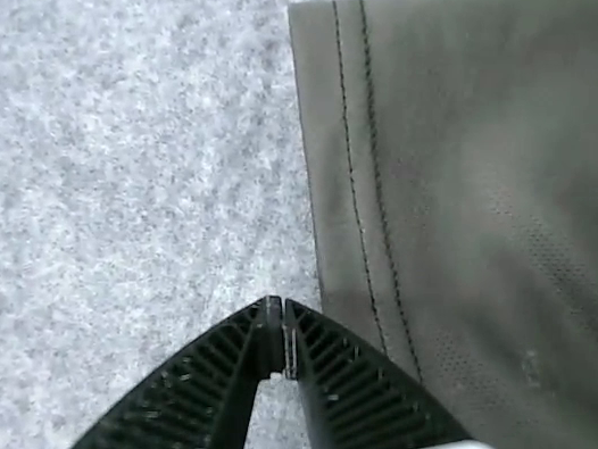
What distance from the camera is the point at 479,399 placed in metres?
0.12

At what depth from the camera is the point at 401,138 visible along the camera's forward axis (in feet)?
0.43

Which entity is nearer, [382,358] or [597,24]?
[382,358]

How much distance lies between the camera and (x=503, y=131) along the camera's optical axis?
0.427ft

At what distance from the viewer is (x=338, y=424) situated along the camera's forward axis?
0.282ft

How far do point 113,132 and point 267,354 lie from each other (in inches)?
3.11

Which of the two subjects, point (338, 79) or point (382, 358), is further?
point (338, 79)

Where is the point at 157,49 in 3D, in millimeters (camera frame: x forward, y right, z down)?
(148, -40, -50)

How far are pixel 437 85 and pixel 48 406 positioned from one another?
0.14 meters

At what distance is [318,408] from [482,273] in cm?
5.9

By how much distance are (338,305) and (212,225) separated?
0.135ft

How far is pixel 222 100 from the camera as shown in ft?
0.47

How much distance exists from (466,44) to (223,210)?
0.08m

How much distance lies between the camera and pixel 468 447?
0.08 m

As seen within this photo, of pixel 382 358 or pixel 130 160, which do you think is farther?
pixel 130 160

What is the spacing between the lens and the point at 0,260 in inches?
6.00

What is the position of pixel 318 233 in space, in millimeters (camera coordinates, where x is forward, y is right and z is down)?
(135, 5, 2)

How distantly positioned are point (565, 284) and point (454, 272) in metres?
0.03

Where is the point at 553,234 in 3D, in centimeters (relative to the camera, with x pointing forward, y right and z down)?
(12.7, 6.2, 0.3)

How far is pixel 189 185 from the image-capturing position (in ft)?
0.47

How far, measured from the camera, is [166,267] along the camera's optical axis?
5.68 inches
